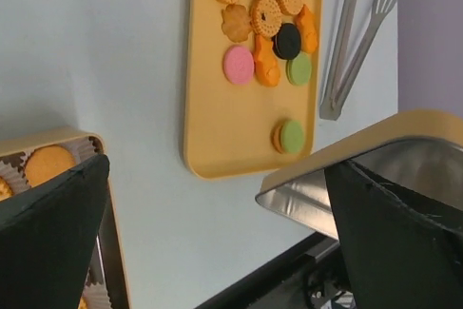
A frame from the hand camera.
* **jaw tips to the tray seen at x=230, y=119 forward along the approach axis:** 188 mm
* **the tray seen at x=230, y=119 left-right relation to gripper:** right
